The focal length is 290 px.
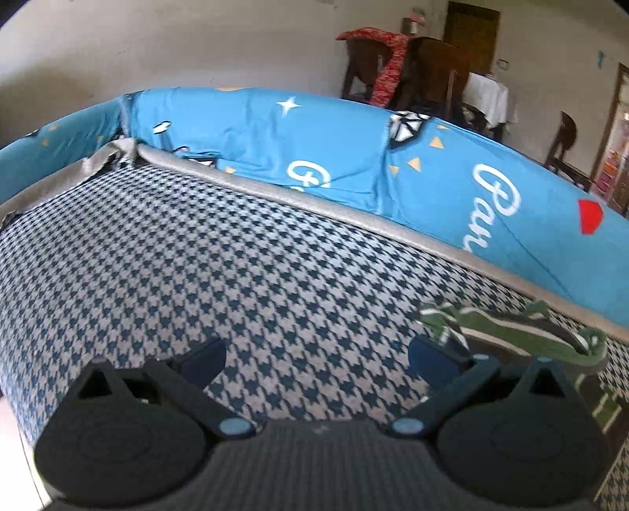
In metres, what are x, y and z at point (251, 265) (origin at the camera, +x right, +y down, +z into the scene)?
(-0.086, -0.007, 0.358)

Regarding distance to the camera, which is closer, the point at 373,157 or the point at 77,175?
the point at 373,157

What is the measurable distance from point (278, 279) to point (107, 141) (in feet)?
2.118

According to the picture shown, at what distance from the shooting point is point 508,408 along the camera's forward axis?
0.194 ft

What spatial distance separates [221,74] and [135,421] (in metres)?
1.481

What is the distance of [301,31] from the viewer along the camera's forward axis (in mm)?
1222

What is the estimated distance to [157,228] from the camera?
39.7 cm

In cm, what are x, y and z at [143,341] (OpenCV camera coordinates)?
(-18.5, 7.3, 25.9)

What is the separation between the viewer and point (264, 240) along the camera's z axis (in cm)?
39.4

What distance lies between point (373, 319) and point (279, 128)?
0.359m

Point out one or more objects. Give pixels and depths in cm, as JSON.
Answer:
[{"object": "houndstooth sofa seat", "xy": [236, 255], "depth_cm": 36.9}, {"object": "blue printed backrest cover", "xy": [354, 157], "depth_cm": 43.0}]

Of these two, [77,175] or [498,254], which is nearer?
[498,254]

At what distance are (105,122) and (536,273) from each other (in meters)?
0.985

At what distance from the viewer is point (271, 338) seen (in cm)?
28.7

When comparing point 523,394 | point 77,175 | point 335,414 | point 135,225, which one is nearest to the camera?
point 523,394

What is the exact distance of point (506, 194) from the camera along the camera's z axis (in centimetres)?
35.5

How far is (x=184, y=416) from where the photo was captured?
0.197 feet

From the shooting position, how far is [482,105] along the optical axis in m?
1.362
